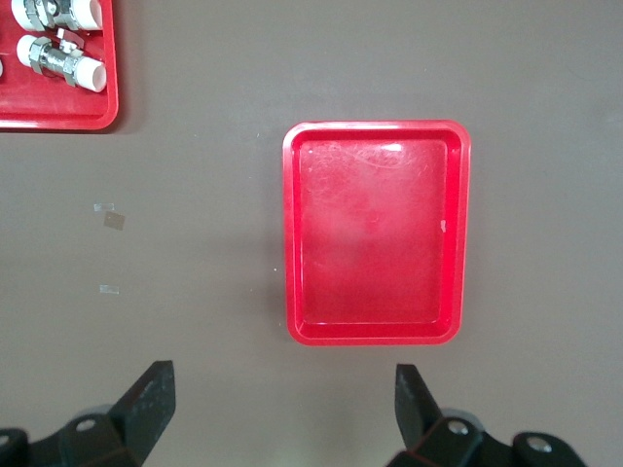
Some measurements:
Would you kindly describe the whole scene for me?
Two red trays rest on a plain grey surface, one of them empty near the middle and the other partly in view at the top left, holding metal fittings with white ends. A few small pieces of tape or similar scraps are stuck to the surface on the left. Two black gripper fingers reach in from the bottom edge.

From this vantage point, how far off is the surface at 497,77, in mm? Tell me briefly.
535 mm, roughly.

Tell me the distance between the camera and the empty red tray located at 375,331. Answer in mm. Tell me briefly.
Its depth is about 585 mm.

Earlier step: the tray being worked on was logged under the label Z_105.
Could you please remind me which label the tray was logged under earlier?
The tray was logged under the label Z_105.

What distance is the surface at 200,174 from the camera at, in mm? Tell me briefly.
Around 565 mm.

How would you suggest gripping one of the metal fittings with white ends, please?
Grasp it gently around its metal middle

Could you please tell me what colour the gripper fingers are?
Black

